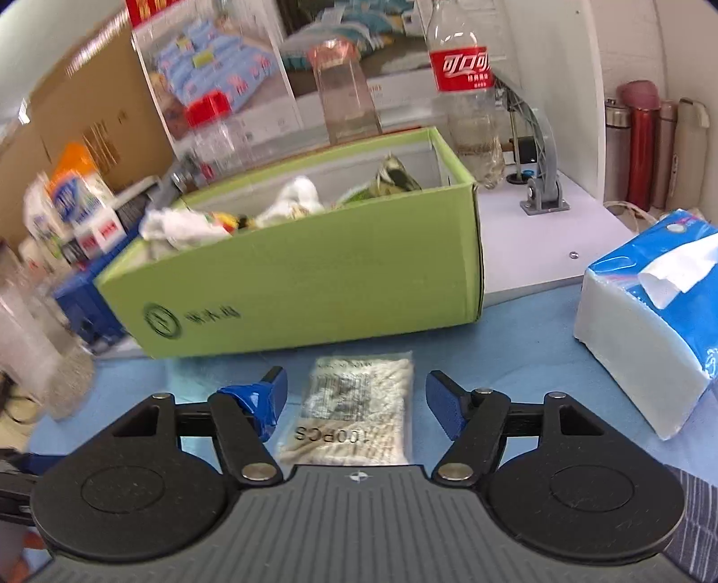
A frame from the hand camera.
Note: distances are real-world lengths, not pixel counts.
[INFO] the spot at pixel <176, 180> distance from the spot at pixel <232, 132>: 9 cm.
[INFO] the spot at pixel <214, 147> observed depth: 33 cm.
[INFO] depth of the spot at pixel <325, 439>: 15 cm.
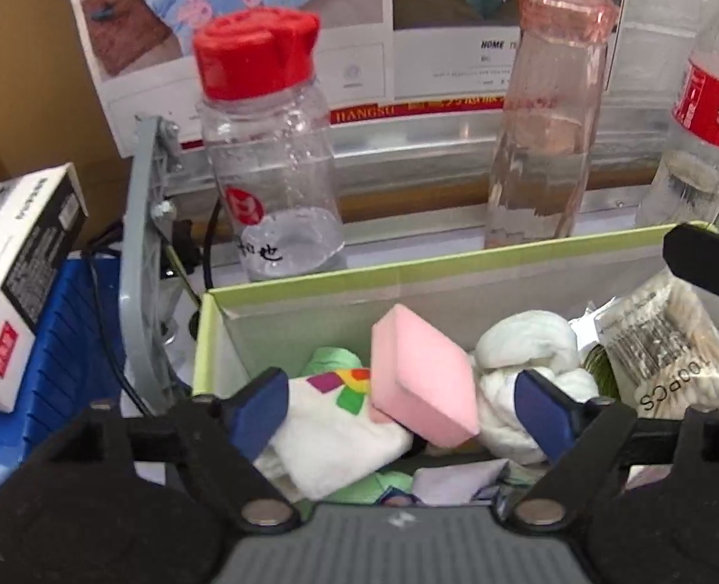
[INFO] the spot at pixel <226, 127> distance from the spot at pixel <386, 492>: 17 cm.
[INFO] the spot at pixel <226, 127> observed depth: 20 cm.
[INFO] depth of the spot at pixel <555, 336>: 19 cm.
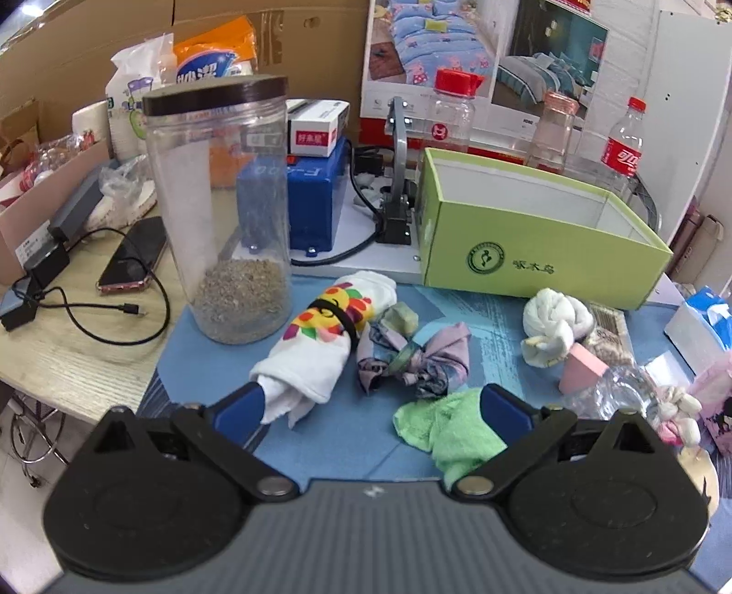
[INFO] the spot at pixel <380, 324> distance from the spot at pixel <308, 103>: 32 cm.
[INFO] the spot at pixel <498, 29> observed depth: 37 cm.
[INFO] depth of the spot at pixel <362, 434>: 22 cm.
